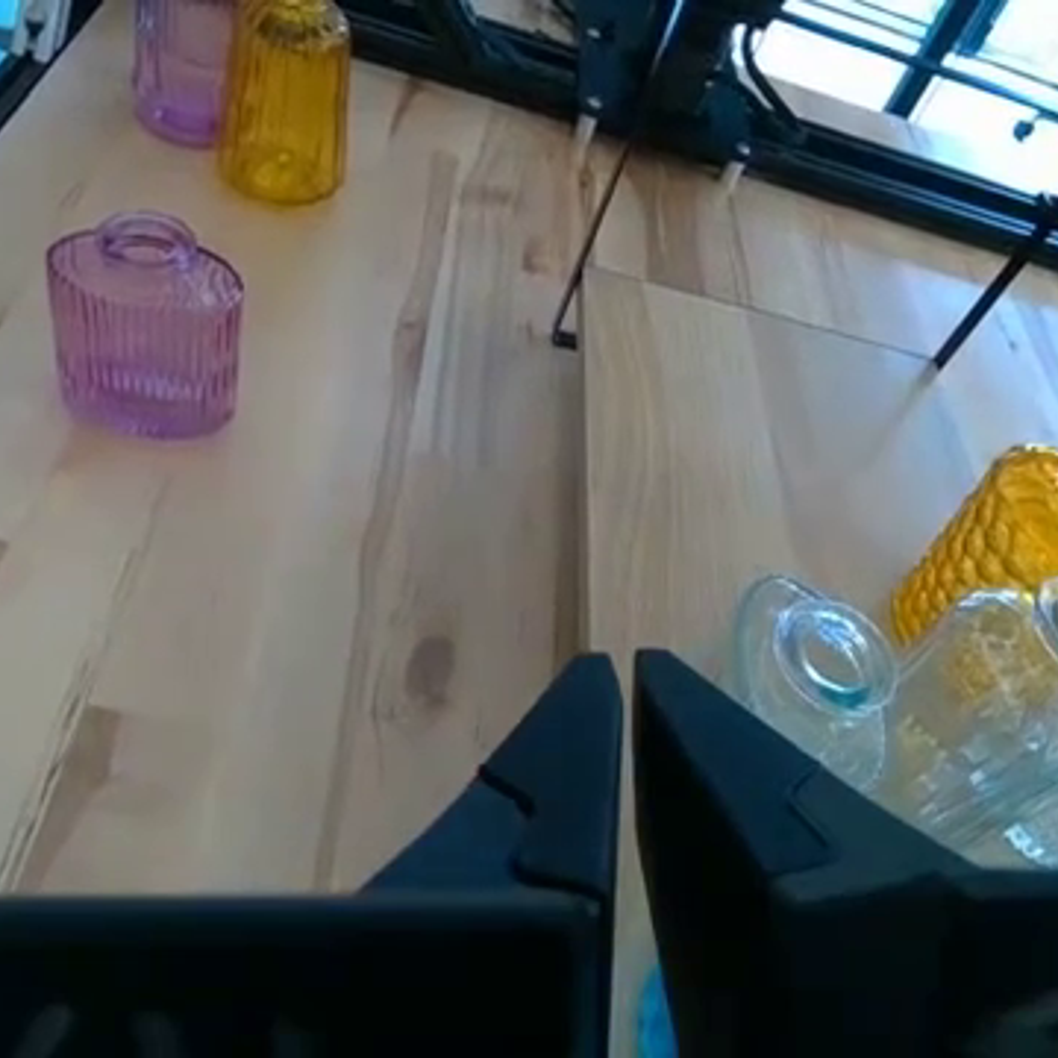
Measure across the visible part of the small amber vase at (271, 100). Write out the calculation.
True size: about 5.8 cm
Opposite edges: (227, 99), (345, 104)
Apparent size = sqrt((345 - 227)^2 + (104 - 99)^2) = 118 px
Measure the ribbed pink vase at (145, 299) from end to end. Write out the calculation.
True size: about 8.6 cm
Opposite edges: (145, 213), (145, 436)
Apparent size = 436 - 213 = 223 px
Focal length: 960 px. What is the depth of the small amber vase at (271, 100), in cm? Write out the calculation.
Distance from the camera = focal length * true size / apparent size = 960 * 5.8 / 118 = 47.2 cm
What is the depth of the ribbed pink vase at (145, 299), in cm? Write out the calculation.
Distance from the camera = focal length * true size / apparent size = 960 * 8.6 / 223 = 37.0 cm
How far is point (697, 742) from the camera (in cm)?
8.0
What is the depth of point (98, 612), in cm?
33.2
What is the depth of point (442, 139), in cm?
59.4
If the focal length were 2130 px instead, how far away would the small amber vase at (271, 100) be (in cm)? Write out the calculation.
Distance from the camera = focal length * true size / apparent size = 2130 * 5.8 / 118 = 104.7 cm
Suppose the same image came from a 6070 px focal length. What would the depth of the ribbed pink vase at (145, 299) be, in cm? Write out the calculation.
Distance from the camera = focal length * true size / apparent size = 6070 * 8.6 / 223 = 234.1 cm
